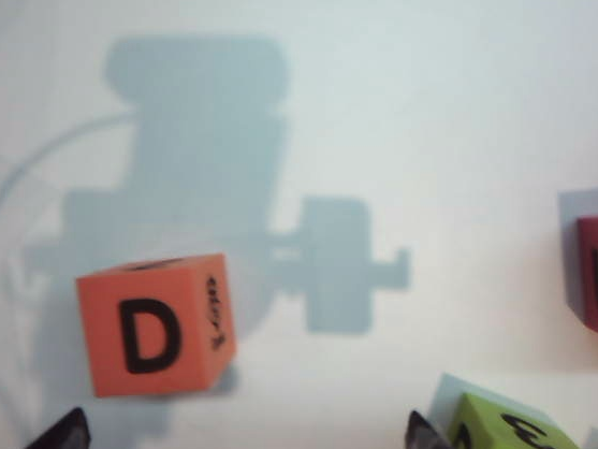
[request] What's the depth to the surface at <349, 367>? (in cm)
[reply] The camera sees the surface at <349, 367> at a depth of 24.3 cm.
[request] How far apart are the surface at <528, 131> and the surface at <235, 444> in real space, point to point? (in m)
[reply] Measured in 3D, the distance from the surface at <528, 131> to the surface at <235, 444> is 0.210 m.
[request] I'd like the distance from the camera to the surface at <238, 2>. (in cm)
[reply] The distance from the camera to the surface at <238, 2> is 23.9 cm.
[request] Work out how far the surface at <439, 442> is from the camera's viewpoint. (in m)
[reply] The surface at <439, 442> is at a depth of 0.086 m.
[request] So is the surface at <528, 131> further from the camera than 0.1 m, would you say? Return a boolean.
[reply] True
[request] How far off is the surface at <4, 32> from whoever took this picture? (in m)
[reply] The surface at <4, 32> appears at a camera distance of 0.252 m.
